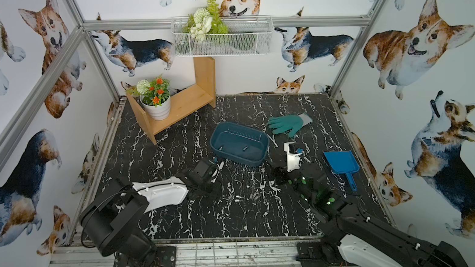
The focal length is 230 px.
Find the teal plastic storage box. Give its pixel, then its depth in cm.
(241, 144), 105.3 cm
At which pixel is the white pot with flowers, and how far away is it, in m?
(155, 96), 0.941 m
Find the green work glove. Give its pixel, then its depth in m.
(279, 124), 1.098 m
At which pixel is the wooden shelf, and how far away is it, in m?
(185, 103), 1.138 m
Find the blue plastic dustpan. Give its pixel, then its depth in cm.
(341, 162), 97.8 cm
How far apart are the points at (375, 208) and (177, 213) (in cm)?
74.7
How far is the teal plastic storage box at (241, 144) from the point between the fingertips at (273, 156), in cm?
24.0
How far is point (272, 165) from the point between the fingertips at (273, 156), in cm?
9.9
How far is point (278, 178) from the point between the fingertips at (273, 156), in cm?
10.8
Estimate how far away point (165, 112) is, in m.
1.00
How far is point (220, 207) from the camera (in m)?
0.87
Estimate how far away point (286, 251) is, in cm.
77.2
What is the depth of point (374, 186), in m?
0.97
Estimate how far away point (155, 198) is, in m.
0.52
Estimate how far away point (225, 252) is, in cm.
77.4
